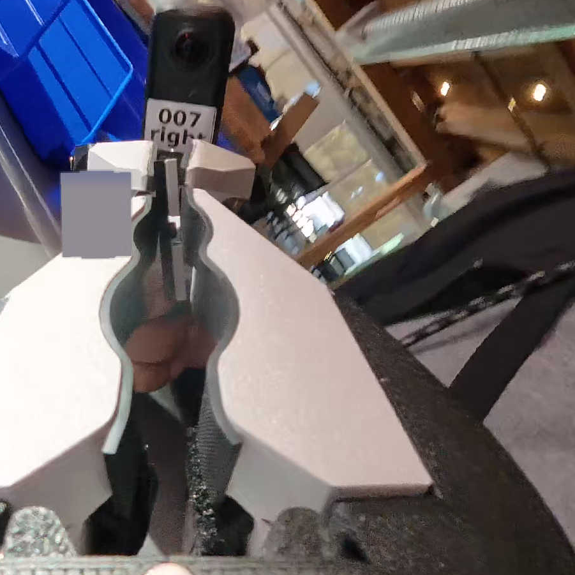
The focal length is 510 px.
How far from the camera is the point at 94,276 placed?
0.094m

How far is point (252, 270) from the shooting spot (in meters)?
0.102

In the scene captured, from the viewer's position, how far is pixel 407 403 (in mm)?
82

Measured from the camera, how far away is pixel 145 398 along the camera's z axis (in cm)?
30.5

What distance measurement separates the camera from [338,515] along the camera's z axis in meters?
0.067

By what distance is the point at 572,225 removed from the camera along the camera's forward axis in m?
0.312

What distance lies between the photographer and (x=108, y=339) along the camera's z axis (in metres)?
0.082

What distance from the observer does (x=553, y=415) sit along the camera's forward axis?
22.0 cm
